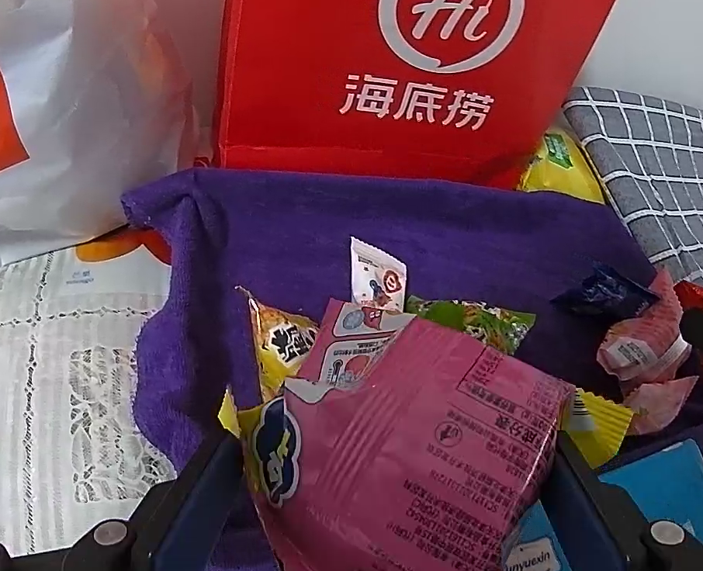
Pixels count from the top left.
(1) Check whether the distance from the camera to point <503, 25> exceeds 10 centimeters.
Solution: yes
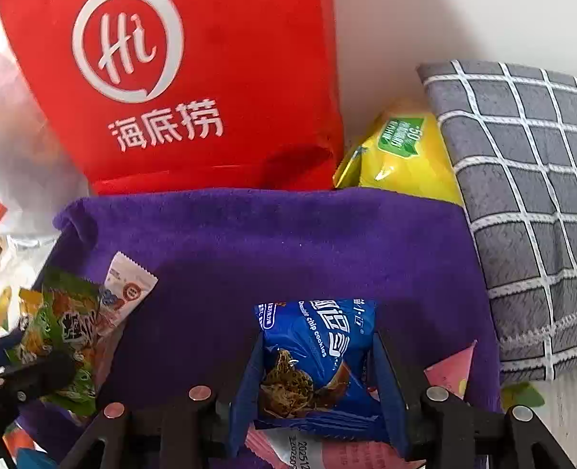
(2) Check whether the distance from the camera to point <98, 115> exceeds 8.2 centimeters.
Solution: yes
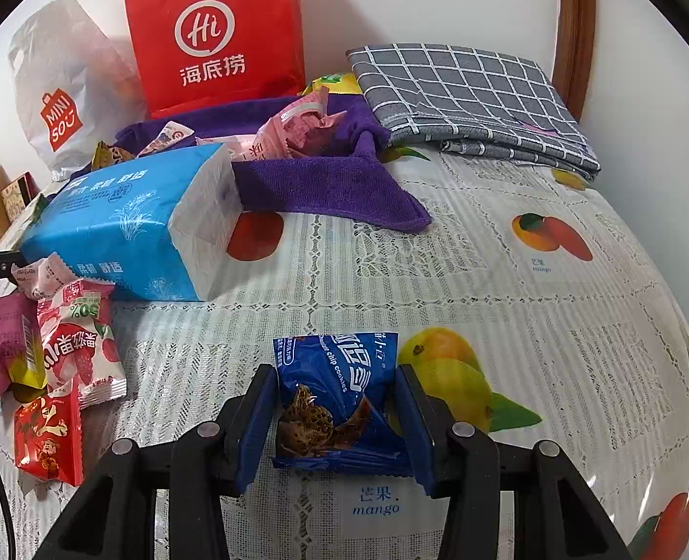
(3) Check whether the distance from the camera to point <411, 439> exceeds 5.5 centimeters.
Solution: yes
